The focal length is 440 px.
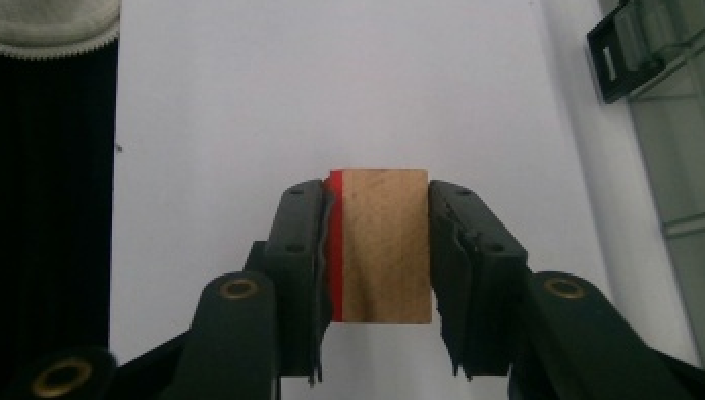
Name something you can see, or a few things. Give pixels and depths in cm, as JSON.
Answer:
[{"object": "box", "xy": [703, 137], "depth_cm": 12.6}]

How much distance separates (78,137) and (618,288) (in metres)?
0.211

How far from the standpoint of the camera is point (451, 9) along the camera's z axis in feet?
0.549

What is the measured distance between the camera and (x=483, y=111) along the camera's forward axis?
15.8 centimetres

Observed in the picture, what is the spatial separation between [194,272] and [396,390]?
0.240 ft

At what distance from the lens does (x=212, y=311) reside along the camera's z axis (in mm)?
62

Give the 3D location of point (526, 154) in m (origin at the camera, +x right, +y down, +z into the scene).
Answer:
(0.060, -0.016, 0.155)

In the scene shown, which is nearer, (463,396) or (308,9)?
(463,396)

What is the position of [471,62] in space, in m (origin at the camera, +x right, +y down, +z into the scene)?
(0.044, -0.051, 0.162)

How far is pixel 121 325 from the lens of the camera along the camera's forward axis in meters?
0.137

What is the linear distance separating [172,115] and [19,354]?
0.101m

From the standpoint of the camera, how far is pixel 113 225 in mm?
144

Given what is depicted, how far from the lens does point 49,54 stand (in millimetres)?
181

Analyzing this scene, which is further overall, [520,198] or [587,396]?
[520,198]

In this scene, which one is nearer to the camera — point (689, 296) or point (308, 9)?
point (689, 296)

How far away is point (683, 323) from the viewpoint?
0.143 metres

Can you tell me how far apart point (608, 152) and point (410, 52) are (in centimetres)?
7.8

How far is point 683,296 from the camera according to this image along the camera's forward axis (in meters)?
0.145
